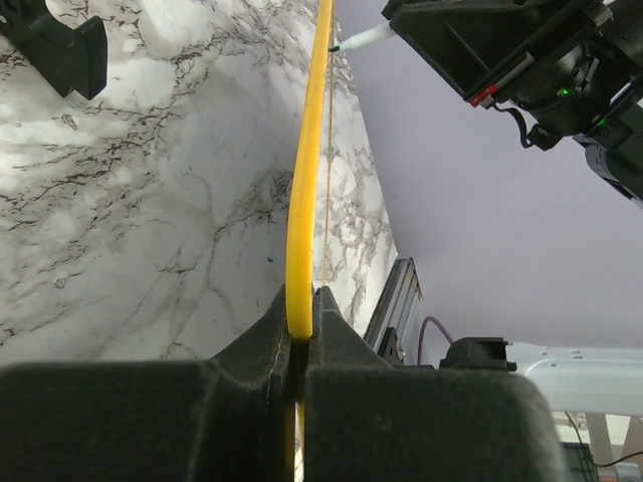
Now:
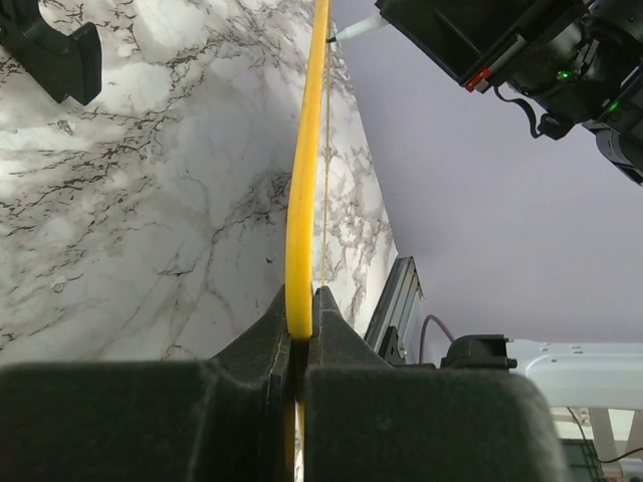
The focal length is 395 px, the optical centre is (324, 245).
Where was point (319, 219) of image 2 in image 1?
[321, 219]
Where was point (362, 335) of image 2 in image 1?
[361, 336]
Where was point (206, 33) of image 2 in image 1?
[211, 30]
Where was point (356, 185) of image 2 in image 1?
[357, 185]
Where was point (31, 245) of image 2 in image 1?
[33, 240]
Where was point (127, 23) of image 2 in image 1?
[132, 18]
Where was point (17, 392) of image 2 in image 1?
on the gripper
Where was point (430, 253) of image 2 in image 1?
[430, 255]
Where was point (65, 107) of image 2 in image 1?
[70, 102]
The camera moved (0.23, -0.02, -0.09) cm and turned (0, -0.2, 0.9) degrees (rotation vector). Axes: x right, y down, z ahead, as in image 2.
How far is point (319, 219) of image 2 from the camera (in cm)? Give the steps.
In image 1: (321, 219)
Lens distortion: small
With the camera's turn undone = (321, 219) rotated by (0, 0.2, -0.9) degrees = (322, 219)
Parallax in x = 322 - 319 = 3 px, too small to triangulate
Depth by eye ≈ 40.3 cm
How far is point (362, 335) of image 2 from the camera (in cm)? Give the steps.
In image 1: (361, 336)
Lens distortion: small
With the camera's turn undone = (361, 336) rotated by (0, 0.2, -0.9) degrees = (364, 335)
Parallax in x = 364 - 362 = 2 px, too small to triangulate
Depth by eye ≈ 45.6 cm
